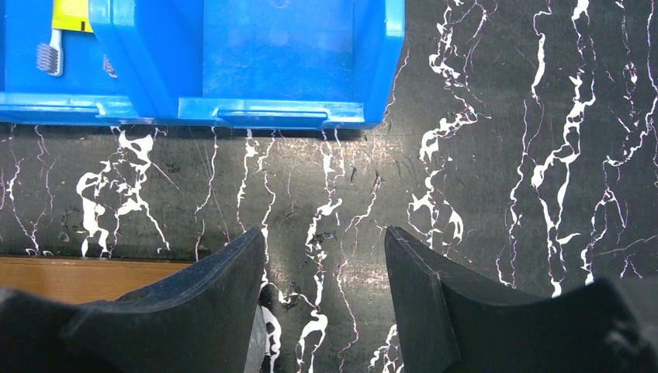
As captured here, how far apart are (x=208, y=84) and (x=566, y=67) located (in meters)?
0.32

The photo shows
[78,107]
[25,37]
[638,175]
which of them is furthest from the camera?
[638,175]

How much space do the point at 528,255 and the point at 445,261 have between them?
0.26 metres

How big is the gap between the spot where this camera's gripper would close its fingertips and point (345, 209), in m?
0.14

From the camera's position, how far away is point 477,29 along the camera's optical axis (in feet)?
0.98

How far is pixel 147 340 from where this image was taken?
0.170 ft

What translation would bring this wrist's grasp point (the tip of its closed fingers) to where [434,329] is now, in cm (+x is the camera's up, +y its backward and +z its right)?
(-1.7, 6.5, 3.4)

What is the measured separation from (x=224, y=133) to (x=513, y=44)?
270 mm

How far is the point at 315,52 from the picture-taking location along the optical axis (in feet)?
0.94

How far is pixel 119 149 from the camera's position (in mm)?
276

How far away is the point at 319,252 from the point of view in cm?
29.0

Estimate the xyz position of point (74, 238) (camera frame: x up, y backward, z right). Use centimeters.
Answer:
(-4.0, -27.4, -20.9)

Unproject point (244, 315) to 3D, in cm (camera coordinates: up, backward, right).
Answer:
(-4.1, -11.1, -2.8)

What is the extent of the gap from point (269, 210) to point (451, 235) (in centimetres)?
16.3

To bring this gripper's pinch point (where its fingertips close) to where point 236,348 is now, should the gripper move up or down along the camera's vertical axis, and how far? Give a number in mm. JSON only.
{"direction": "down", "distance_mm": 30}

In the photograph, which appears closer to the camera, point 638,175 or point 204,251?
point 204,251

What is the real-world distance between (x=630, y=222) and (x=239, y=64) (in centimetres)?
38.6

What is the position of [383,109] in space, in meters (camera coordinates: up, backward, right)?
(0.054, -0.226, 0.036)

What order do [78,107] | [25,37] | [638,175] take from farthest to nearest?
[638,175], [25,37], [78,107]

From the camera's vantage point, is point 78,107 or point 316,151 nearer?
point 78,107

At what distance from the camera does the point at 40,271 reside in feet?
0.81

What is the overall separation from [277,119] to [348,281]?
15.0 cm

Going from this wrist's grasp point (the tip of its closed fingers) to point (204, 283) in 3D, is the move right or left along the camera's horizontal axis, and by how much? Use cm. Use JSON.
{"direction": "left", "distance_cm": 2.4}

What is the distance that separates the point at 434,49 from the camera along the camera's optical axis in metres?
0.30

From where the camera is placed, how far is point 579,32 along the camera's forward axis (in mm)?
308

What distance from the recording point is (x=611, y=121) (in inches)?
12.28
